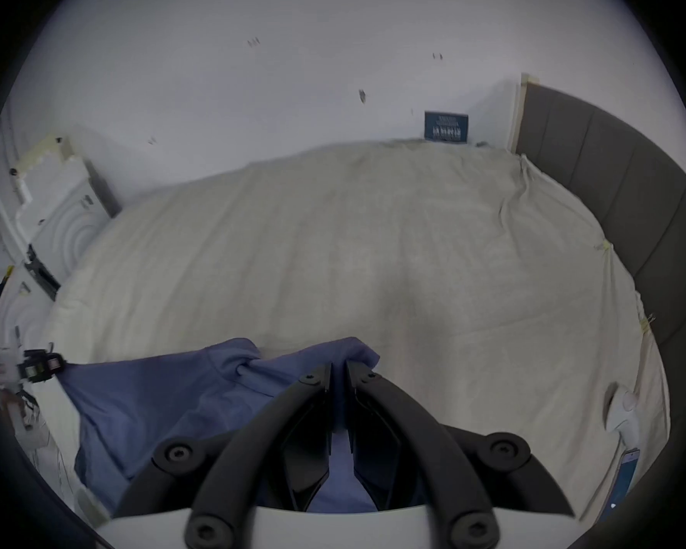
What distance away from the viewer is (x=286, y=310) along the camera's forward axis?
0.286 metres

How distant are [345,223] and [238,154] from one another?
0.705 m

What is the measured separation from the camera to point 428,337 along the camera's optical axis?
0.239 meters

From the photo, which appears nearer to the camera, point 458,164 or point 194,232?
point 194,232

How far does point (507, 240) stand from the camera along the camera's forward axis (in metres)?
0.305

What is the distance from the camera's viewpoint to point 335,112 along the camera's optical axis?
0.641m

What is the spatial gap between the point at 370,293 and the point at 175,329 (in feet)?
1.039

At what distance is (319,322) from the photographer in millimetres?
271

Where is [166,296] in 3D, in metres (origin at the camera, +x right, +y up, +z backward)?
(-0.335, -0.044, -0.328)

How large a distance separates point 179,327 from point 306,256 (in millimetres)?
243

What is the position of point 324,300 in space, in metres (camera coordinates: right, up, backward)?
(-0.025, -0.034, -0.290)

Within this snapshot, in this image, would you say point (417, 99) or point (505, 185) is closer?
point (505, 185)

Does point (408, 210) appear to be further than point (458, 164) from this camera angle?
No

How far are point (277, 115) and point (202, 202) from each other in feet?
1.376

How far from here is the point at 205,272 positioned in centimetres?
35.3

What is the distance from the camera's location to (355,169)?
527mm

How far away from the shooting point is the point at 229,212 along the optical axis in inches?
18.87

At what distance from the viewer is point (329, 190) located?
468 mm

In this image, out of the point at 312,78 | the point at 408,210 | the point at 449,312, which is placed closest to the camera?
the point at 449,312

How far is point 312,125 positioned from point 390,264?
671 millimetres

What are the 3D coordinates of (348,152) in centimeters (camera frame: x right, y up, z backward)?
(1.8, 38.5, -62.1)

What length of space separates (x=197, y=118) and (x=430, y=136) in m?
0.937

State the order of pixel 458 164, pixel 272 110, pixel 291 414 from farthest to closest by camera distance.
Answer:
pixel 272 110
pixel 458 164
pixel 291 414
